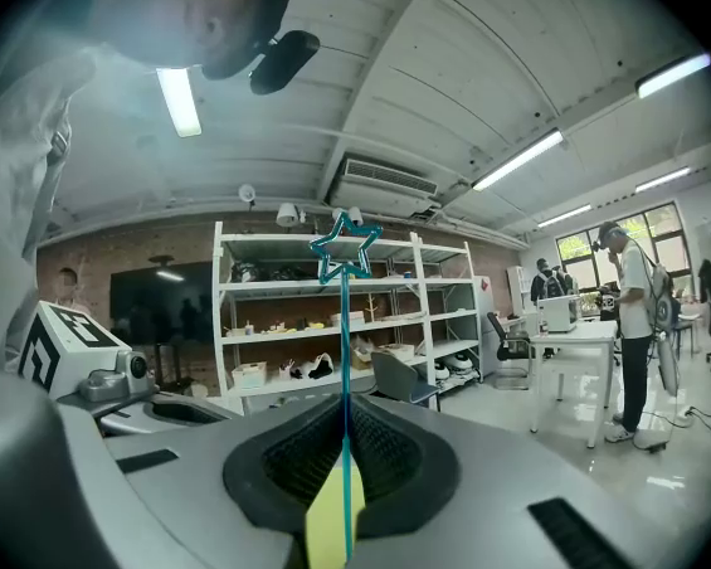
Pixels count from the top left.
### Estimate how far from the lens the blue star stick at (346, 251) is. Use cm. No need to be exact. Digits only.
223

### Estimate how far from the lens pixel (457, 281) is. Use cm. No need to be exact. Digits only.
248

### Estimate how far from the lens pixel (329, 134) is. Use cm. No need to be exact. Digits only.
152

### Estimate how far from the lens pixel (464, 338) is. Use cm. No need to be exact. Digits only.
278

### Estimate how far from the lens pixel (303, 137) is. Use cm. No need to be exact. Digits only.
176

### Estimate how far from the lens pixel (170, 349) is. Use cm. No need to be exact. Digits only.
151

